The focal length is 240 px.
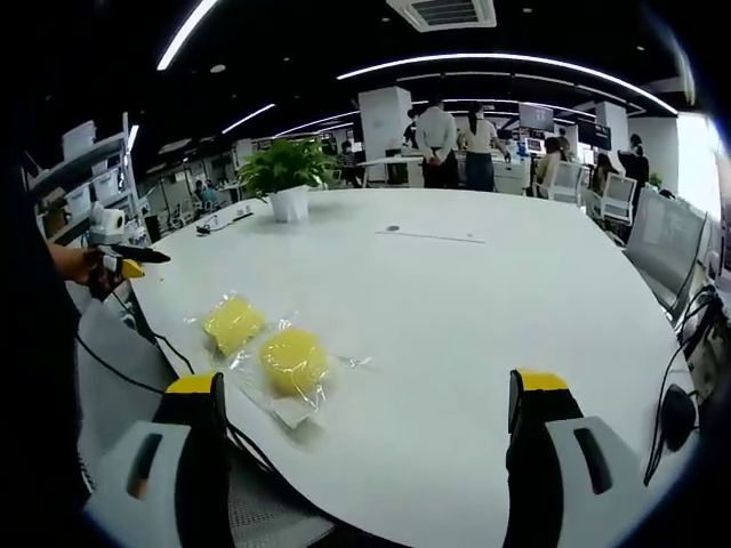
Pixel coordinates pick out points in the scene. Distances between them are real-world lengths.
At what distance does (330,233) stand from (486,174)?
241.8 cm

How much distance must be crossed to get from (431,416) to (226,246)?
2.762 feet

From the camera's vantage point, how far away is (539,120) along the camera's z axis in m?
2.049

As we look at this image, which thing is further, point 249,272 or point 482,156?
point 482,156

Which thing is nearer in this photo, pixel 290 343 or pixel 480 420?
pixel 480 420

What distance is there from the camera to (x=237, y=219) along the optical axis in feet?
3.626

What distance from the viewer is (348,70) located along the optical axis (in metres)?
3.320

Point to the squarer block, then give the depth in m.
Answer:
(233, 323), 0.316 m

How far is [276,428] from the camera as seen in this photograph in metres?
0.203

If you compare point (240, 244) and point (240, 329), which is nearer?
point (240, 329)

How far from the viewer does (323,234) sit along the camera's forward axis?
69.5 cm

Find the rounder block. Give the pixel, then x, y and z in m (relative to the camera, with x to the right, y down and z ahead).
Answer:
[295,360], at (-0.079, 0.099, 0.240)

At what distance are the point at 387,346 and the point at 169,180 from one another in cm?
722.0

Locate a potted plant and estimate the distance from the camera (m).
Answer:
(286, 177), 0.785 m

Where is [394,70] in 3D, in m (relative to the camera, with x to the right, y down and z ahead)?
(0.567, -4.187, 3.743)

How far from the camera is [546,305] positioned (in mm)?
303

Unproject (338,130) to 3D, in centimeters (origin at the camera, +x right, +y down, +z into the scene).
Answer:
(-78.1, -375.2, 570.3)

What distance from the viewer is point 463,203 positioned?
81.5cm

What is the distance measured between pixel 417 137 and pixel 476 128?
69.9 cm

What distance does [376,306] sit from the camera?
1.225 ft
